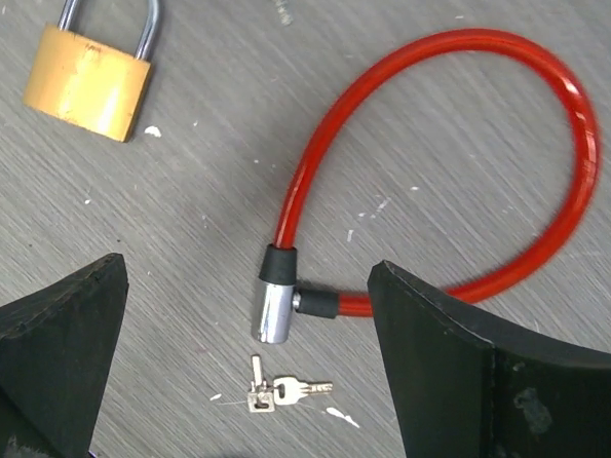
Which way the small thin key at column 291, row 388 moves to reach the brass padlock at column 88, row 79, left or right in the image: left.
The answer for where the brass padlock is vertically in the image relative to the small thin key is up.
